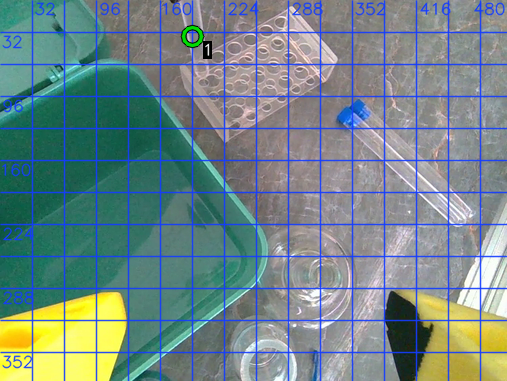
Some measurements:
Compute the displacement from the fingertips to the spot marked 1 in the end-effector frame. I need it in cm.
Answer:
left 5.0 cm, up 7.5 cm and forward 20.6 cm
